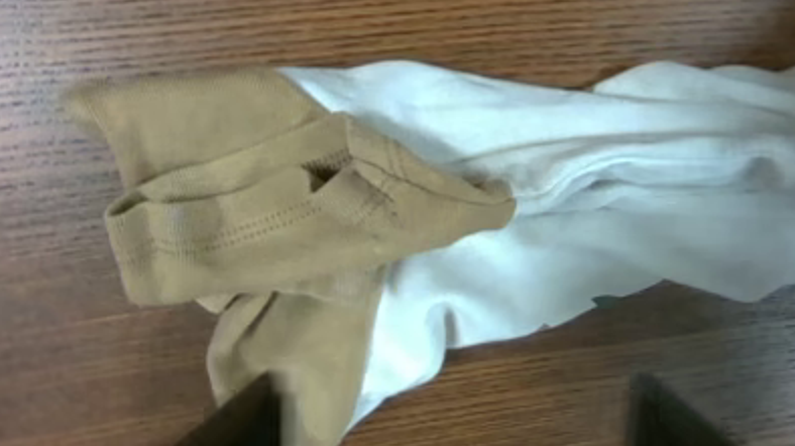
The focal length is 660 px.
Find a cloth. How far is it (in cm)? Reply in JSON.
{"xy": [271, 208], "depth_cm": 19.1}
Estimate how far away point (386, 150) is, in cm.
19.2
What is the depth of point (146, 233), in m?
0.19
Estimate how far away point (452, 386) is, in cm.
22.1
